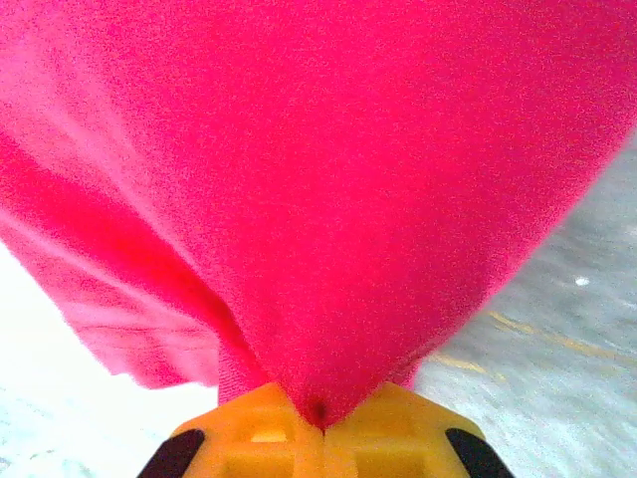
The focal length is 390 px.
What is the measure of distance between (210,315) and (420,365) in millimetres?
62

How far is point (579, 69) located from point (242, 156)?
0.071 meters

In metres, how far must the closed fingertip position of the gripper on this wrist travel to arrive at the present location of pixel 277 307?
0.024

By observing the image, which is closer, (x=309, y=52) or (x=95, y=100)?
(x=309, y=52)

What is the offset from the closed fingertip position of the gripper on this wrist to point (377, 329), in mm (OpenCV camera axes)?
(13, -13, 3)

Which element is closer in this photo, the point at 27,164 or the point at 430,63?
the point at 430,63

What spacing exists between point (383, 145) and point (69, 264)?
0.114 m

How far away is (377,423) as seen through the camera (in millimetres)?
67

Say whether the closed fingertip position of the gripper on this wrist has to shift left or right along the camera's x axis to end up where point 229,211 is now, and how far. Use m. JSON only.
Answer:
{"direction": "left", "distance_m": 0.024}

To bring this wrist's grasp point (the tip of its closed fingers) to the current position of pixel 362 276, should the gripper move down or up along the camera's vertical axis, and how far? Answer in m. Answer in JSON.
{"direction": "up", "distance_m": 0.027}

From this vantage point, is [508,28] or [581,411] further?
[581,411]

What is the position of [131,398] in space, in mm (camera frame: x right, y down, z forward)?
(-78, 66, 160)

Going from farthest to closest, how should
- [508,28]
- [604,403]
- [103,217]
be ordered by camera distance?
[103,217] → [604,403] → [508,28]

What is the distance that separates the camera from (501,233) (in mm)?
82

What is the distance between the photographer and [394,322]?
0.096 m

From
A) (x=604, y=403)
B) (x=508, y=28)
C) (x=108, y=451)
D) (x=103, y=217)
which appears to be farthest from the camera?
(x=108, y=451)

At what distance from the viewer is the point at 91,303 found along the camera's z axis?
14.0 cm

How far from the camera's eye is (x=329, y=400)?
7.3 cm

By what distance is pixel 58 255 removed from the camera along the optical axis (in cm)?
13.0

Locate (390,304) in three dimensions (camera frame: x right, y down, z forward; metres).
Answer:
(0.017, 0.016, 0.094)

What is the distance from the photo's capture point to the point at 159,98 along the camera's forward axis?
0.318ft

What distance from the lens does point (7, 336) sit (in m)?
0.175

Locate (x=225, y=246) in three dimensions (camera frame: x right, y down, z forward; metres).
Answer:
(-0.025, 0.002, 0.103)

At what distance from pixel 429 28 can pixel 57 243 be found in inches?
4.88

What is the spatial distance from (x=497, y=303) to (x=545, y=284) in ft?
0.036

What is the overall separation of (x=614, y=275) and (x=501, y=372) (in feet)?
0.114

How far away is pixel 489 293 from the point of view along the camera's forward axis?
0.290 ft
